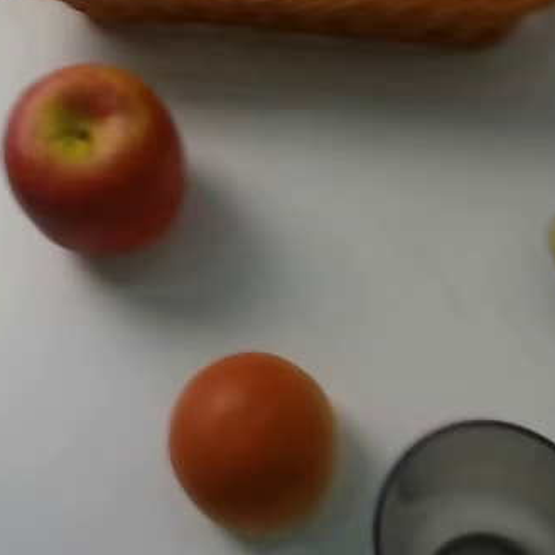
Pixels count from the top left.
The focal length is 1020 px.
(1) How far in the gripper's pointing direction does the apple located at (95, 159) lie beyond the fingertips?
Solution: Roughly 28.1 cm.
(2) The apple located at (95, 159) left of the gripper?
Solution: Yes.
